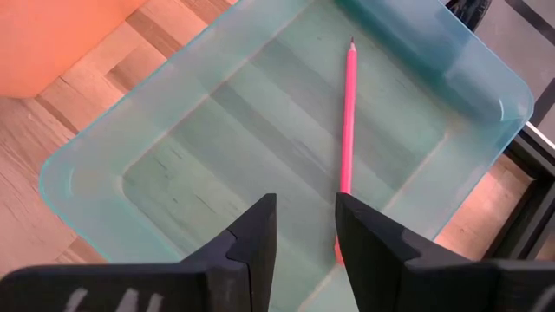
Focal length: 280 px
Depth comparison between the spot at pixel (x=499, y=189) and the mint bin located at (x=130, y=148): which is farther? -> The spot at pixel (x=499, y=189).
I want to know how far the mint bin located at (x=130, y=148) is from the pink pencil located at (x=348, y=121). Measure in cm. -> 17.5 centimetres.
Report the depth value at the pink pencil located at (x=348, y=121). Measure in cm. -> 23.7 centimetres.
I'm checking: the spot at pixel (x=343, y=68) further than 20 centimetres from the camera? Reply YES or NO. -> YES.
Please tell me the depth of the spot at pixel (x=233, y=106) as seen from the camera. Measure in cm. -> 22.9 centimetres.
So is the spot at pixel (x=7, y=140) further from the camera than 30 centimetres, would you say? Reply YES or NO. -> NO.
